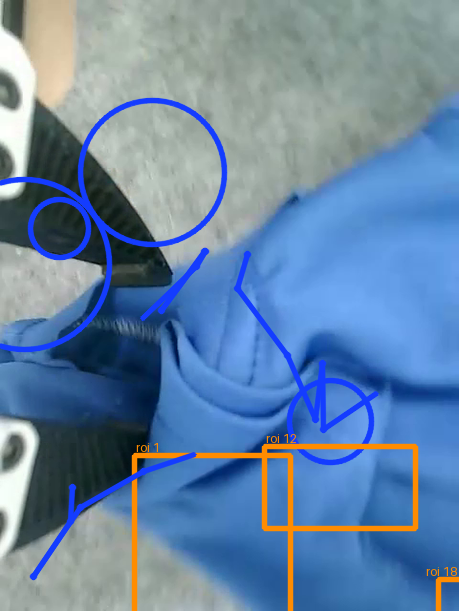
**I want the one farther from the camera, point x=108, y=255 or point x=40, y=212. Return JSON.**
{"answer": "point x=108, y=255"}

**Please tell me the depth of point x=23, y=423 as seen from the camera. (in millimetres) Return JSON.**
{"answer_mm": 75}

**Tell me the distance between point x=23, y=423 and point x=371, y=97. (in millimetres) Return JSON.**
{"answer_mm": 119}

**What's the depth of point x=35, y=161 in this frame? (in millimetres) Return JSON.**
{"answer_mm": 80}

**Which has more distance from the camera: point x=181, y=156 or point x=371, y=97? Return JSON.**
{"answer": "point x=181, y=156"}

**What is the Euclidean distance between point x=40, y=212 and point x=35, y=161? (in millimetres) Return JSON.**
{"answer_mm": 9}

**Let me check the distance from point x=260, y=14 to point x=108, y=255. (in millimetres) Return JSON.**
{"answer_mm": 92}

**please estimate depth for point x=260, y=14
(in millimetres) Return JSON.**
{"answer_mm": 134}

